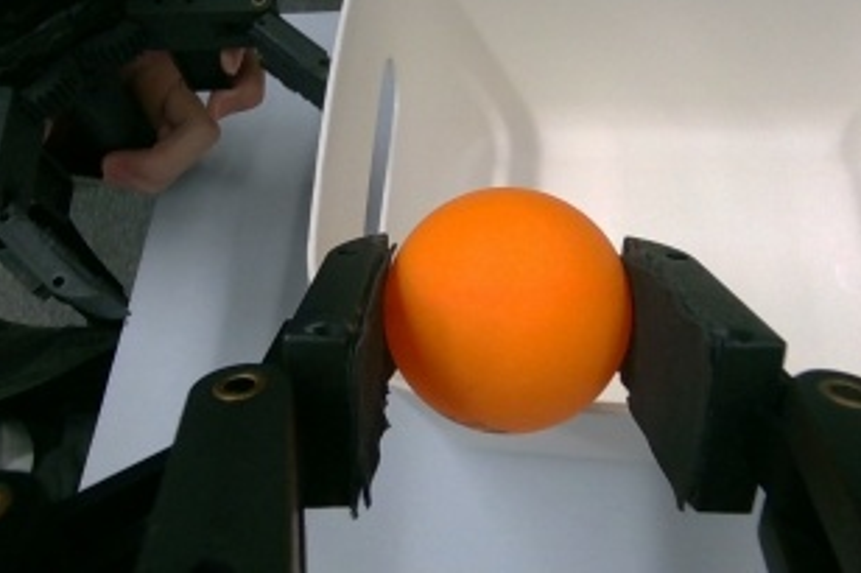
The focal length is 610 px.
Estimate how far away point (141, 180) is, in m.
0.266
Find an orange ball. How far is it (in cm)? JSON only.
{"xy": [507, 314], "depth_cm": 8.2}
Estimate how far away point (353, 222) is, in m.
0.172
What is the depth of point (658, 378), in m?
0.083
